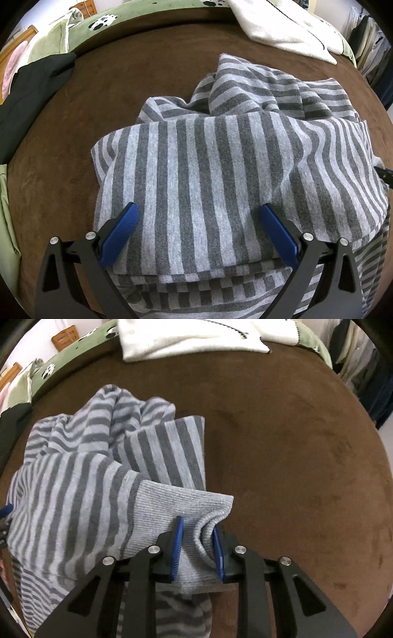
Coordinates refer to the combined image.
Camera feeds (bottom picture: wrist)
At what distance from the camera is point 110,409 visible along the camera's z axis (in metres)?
0.146

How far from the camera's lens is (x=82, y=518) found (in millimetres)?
101

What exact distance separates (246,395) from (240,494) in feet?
0.480

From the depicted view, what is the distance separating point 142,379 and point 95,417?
0.499ft

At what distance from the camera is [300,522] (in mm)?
129

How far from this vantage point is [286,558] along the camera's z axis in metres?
0.061

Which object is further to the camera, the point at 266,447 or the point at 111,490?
the point at 266,447

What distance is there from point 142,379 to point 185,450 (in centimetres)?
20.7

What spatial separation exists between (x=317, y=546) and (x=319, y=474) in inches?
3.48

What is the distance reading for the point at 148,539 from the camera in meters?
0.102

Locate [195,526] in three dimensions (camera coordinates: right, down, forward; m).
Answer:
(0.000, 0.031, 0.103)

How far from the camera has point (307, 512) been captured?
0.430 feet

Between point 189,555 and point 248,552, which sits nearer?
point 248,552

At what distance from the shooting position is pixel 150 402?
162 millimetres

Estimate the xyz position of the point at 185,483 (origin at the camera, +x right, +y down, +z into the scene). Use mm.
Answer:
(-9, 1, 129)

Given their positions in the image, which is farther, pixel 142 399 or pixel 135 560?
pixel 142 399

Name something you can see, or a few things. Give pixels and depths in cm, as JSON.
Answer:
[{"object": "bare brown cover", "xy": [294, 441], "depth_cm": 15.7}, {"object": "sweater", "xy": [73, 478], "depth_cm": 10.2}]

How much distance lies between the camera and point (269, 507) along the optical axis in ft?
0.453
